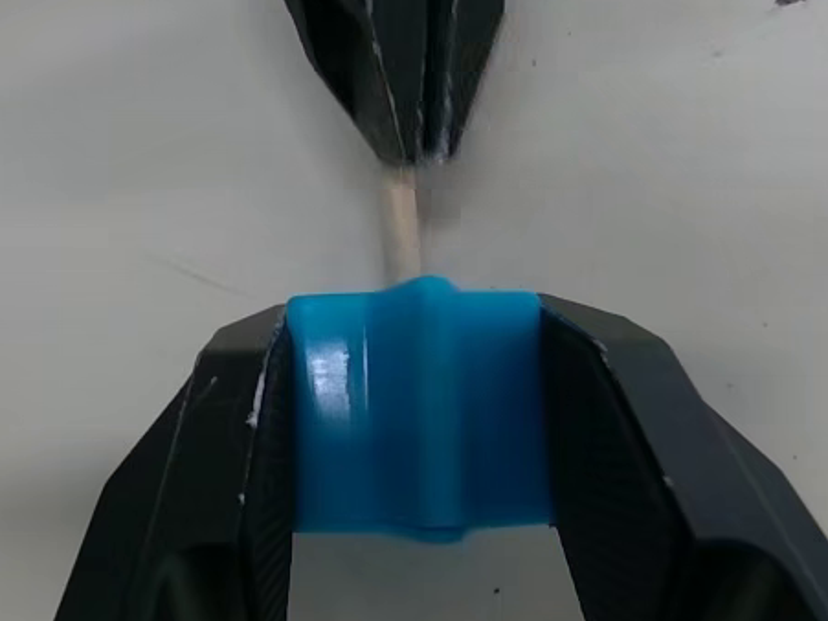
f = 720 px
How wide must the gripper open to fit around the cyan block at column 421, row 412? 0.028m.
In this picture, how far from the camera is the cyan block at column 421, row 412? 0.080m.
